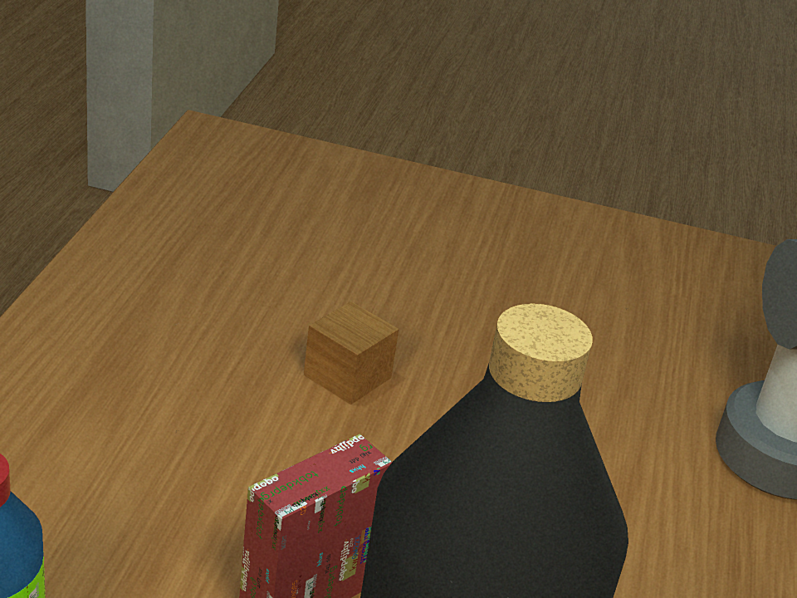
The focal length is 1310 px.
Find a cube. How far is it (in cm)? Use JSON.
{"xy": [350, 352], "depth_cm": 83.6}
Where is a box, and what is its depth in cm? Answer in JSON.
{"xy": [312, 525], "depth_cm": 65.5}
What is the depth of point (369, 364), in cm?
85.0
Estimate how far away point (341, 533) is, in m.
0.678
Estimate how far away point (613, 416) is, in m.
0.881
